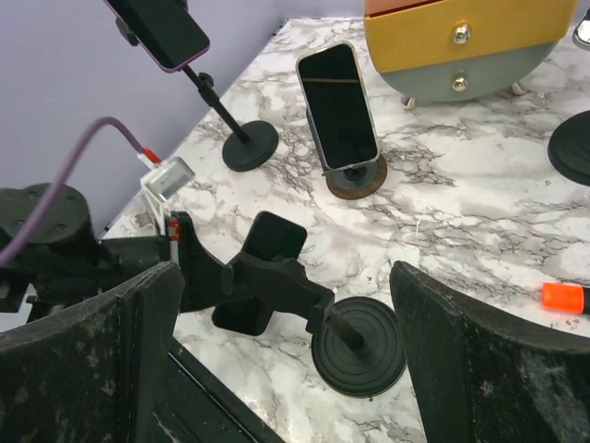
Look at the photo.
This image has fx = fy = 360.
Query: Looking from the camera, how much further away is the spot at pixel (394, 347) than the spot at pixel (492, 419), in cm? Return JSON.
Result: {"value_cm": 31.7}
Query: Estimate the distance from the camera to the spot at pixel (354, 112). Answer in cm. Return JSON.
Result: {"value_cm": 45.2}
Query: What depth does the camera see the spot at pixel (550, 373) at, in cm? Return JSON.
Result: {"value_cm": 5.5}
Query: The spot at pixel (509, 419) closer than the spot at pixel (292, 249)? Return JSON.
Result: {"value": true}
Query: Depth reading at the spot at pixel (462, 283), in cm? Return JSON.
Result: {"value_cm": 41.2}
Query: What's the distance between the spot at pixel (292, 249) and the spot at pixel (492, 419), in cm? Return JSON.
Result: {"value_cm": 37.5}
